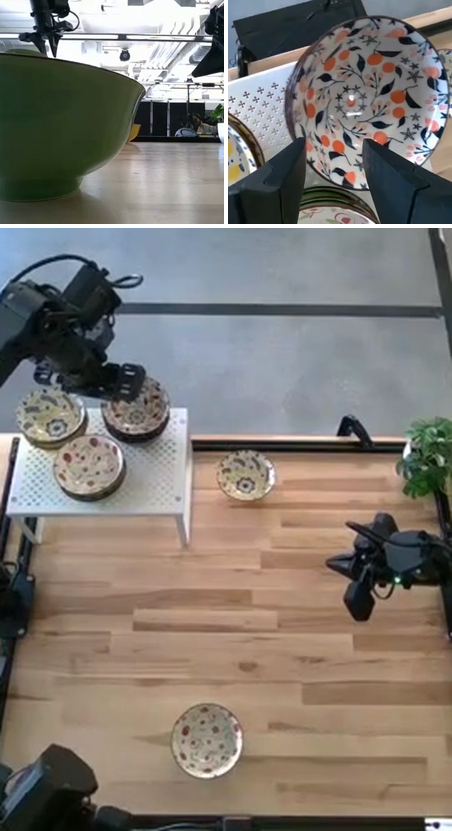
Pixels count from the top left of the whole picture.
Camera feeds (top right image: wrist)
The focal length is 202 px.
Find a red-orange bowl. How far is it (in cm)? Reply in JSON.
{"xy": [368, 100], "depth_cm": 18.6}
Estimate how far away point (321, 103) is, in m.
0.174
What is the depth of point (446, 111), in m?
0.159
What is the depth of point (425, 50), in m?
0.158
